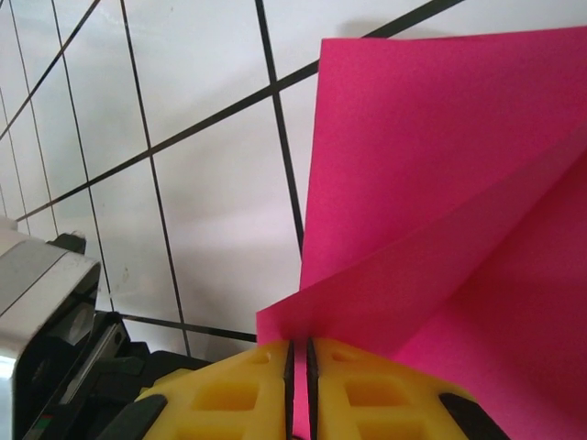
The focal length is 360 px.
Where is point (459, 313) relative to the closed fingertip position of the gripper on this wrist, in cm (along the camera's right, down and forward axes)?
(4.4, -0.9, 0.8)

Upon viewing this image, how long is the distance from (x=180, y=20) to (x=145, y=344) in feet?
0.526

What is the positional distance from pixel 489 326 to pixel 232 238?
107mm

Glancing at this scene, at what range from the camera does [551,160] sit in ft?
0.261

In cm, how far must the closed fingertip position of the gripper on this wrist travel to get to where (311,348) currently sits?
1.1

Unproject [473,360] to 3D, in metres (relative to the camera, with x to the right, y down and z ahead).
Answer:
(0.051, 0.039, 0.102)

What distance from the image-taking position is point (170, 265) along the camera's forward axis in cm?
20.6

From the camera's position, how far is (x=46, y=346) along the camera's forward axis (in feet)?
0.346

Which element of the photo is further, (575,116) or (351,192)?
(351,192)

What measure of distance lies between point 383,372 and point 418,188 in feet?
0.177

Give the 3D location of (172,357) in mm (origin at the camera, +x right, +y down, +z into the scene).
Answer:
(-52, 58, 157)

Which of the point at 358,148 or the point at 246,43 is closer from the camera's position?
the point at 358,148

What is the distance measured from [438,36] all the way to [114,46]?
194 millimetres

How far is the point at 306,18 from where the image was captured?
0.398 feet

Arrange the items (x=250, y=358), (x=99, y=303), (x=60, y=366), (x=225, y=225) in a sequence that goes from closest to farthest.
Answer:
(x=250, y=358) < (x=60, y=366) < (x=225, y=225) < (x=99, y=303)

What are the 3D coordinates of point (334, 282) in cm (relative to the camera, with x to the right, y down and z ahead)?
(1.0, 1.4, 8.7)

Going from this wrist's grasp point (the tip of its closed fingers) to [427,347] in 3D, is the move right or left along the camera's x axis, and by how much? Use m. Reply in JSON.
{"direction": "right", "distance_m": 0.038}

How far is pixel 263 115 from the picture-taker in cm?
14.1

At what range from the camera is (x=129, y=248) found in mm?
237

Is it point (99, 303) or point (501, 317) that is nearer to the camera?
point (501, 317)

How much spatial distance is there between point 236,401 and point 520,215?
0.078 meters

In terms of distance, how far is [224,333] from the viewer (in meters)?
0.180

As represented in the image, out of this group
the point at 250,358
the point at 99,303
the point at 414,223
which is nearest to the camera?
the point at 250,358

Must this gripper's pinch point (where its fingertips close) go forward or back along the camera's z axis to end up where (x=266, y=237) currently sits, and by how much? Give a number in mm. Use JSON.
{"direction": "forward", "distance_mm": 57}

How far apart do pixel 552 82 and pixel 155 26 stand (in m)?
0.176

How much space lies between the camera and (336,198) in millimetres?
122

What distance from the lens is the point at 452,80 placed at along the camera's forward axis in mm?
93
